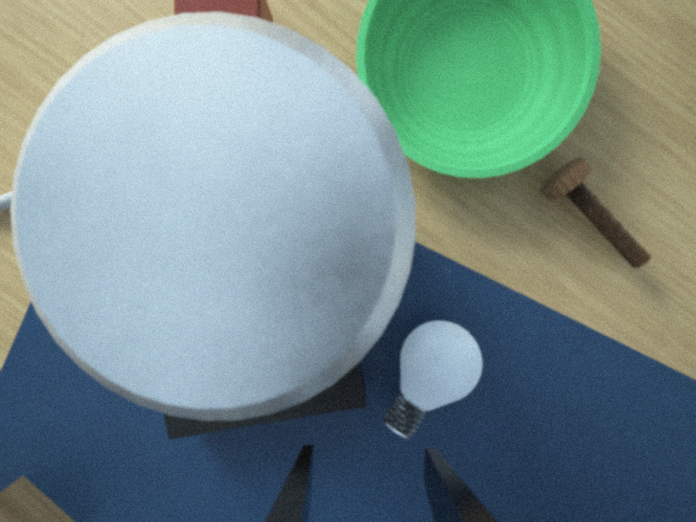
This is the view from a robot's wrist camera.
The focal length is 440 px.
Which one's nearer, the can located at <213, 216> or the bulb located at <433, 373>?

the can

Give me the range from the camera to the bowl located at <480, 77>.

6.9 in

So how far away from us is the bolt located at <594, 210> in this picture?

6.7 in

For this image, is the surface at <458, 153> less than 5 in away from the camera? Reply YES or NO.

NO

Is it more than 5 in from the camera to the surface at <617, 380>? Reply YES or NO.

YES

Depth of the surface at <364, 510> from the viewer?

7.6 in

